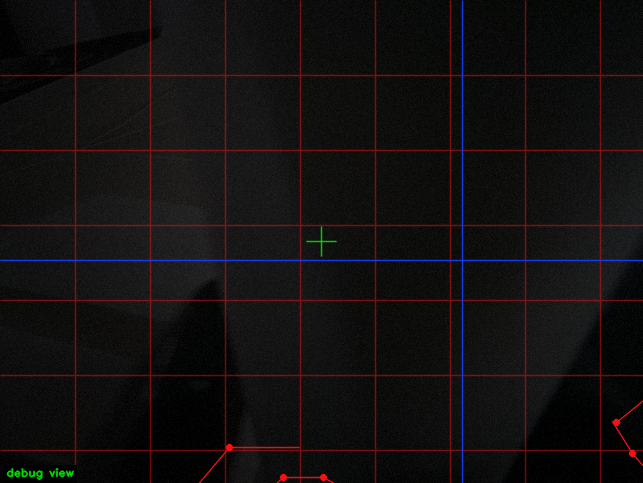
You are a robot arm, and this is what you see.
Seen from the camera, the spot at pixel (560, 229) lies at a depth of 2.0 in.
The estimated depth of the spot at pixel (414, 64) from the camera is 1.6 in.
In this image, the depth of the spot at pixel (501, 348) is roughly 2.3 in.
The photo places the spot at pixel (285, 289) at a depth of 2.4 in.
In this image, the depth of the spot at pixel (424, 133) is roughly 1.7 in.
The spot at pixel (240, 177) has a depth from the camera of 2.3 in.
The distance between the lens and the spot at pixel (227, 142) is 2.3 in.
